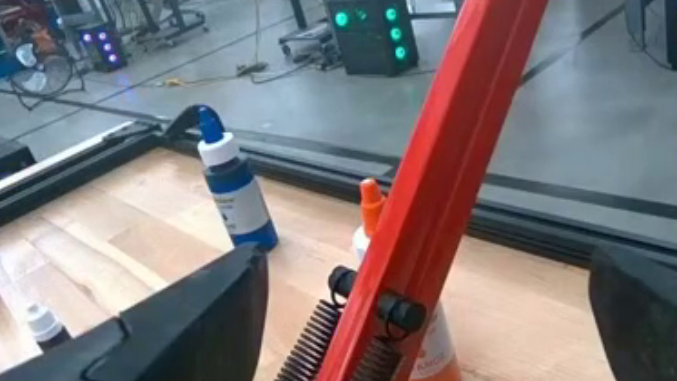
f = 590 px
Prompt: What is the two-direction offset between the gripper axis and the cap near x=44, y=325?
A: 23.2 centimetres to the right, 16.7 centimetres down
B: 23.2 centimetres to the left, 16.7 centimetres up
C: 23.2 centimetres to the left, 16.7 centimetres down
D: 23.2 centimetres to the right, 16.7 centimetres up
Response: C: 23.2 centimetres to the left, 16.7 centimetres down

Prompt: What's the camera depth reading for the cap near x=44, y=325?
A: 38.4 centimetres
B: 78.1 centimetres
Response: A: 38.4 centimetres

